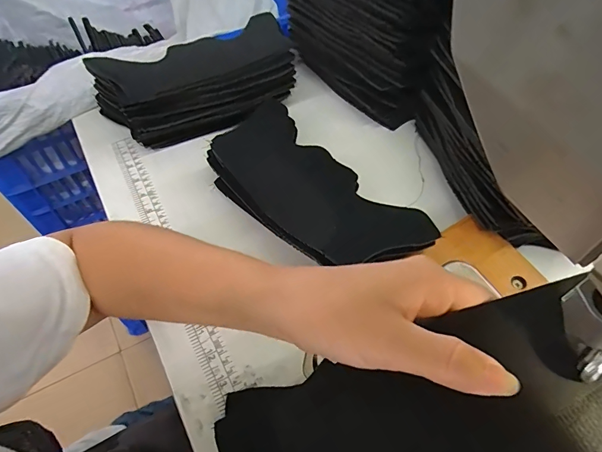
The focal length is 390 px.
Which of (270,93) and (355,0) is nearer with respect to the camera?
(355,0)

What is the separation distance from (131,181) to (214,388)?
10.38 inches

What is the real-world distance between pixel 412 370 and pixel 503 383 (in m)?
0.037

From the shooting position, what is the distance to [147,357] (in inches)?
44.86

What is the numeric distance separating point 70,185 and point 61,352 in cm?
45.1

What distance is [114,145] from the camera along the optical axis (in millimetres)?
497

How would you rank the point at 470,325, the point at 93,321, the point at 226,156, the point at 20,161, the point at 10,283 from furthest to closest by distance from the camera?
the point at 20,161
the point at 226,156
the point at 93,321
the point at 10,283
the point at 470,325

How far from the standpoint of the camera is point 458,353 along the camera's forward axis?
15.7 cm

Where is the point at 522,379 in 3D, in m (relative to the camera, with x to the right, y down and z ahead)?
(0.094, 0.065, 0.166)

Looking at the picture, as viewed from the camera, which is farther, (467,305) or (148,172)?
(148,172)

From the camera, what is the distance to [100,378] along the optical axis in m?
1.096

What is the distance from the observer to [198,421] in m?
0.323

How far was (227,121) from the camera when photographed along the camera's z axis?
1.643 feet

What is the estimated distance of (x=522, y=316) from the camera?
17.6 centimetres

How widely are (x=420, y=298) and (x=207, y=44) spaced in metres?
0.451

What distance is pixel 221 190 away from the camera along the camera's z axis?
438 mm

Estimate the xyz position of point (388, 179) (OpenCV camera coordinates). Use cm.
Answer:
(10.9, -5.8, 48.4)

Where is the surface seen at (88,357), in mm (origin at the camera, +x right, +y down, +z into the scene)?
(-587, 363, 1076)

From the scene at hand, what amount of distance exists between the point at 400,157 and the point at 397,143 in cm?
2.6

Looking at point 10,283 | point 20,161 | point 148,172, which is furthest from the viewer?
point 20,161

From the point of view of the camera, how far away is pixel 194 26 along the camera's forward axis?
2.395 feet

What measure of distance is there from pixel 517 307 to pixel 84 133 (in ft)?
1.771

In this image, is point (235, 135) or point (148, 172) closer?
point (235, 135)
